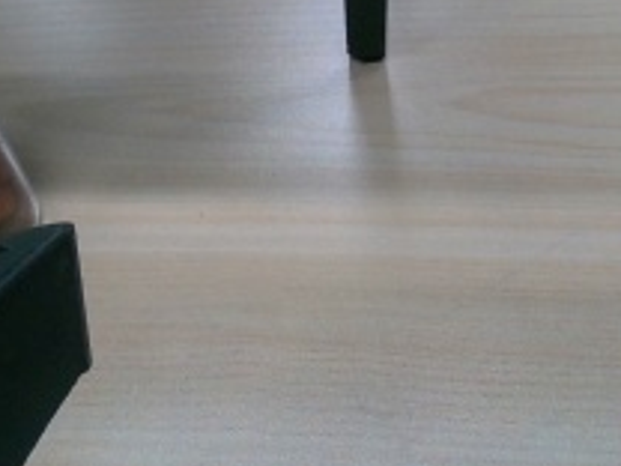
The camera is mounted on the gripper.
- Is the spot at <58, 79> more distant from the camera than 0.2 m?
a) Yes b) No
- a
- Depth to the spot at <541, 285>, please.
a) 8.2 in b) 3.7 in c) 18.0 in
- a
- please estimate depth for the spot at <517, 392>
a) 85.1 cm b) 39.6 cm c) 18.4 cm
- c
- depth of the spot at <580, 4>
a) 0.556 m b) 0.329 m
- b
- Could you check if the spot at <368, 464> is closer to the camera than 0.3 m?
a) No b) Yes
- b
